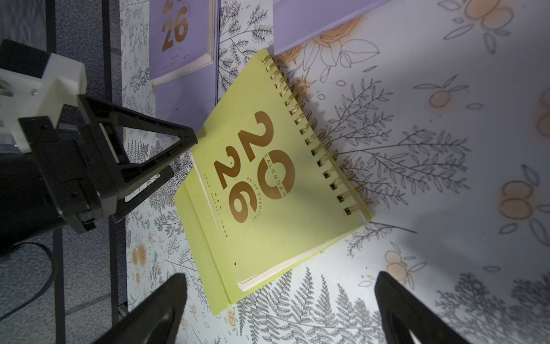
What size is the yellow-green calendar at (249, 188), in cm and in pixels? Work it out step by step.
Actual span ≈ 15.7 cm
Edge pixels: (207, 119), (296, 264)
Apparent span = √((296 - 207)² + (264 - 119)²) = 170 px
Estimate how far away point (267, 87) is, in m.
0.16
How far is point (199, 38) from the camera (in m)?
0.21
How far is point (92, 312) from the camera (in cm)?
42.0
